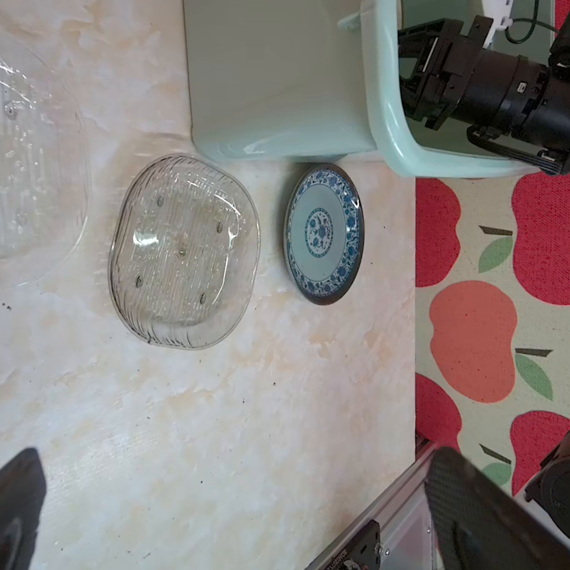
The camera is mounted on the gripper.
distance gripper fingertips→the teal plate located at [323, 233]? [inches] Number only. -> 15.6
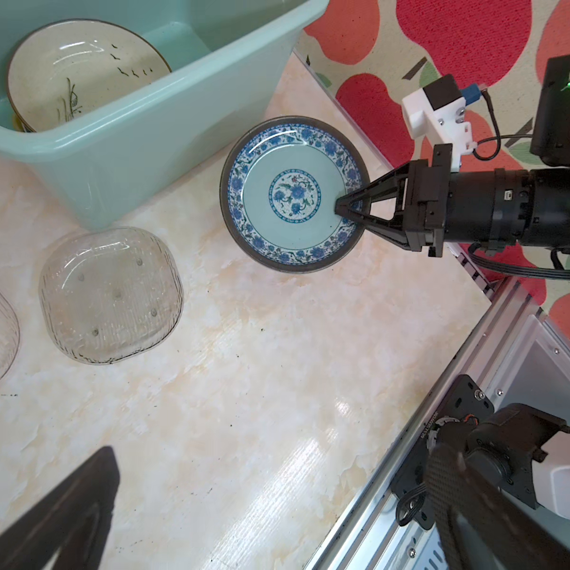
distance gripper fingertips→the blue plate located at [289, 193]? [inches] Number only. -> 10.7
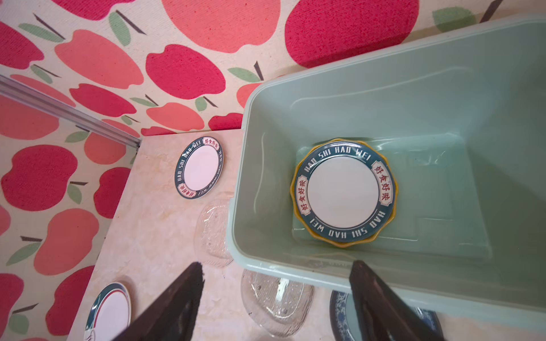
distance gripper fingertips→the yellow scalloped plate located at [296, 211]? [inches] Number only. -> 11.6
